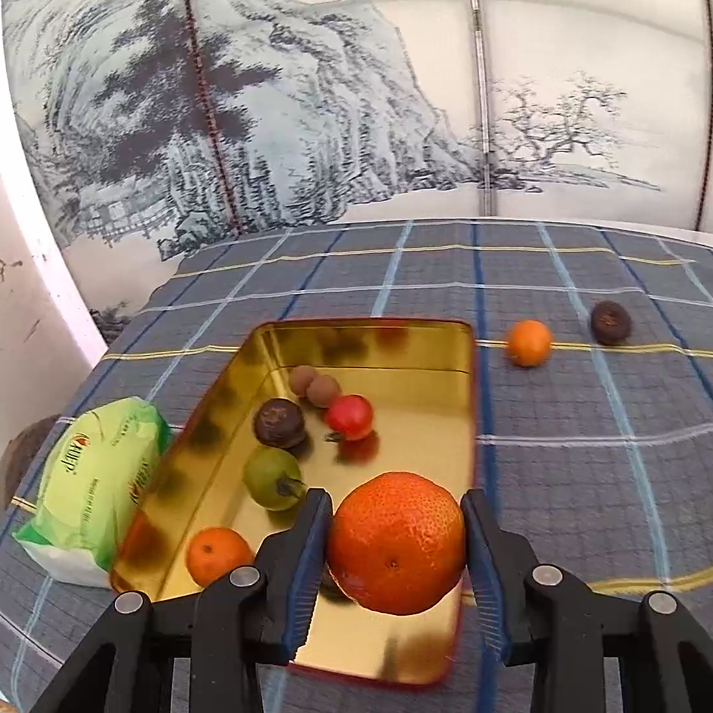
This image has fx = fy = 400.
Question: Picture this frame reflected across its horizontal center line. On which side of the green packet @ <98, 476>, right or left, does the red tomato @ <351, 416> land?
Options: right | left
Answer: right

Question: Which way, right or left in the camera's view, would the dark fruit @ <278, 423> move if kicked on the side turned away from the green packet @ <98, 476>?
Options: left | right
Answer: left

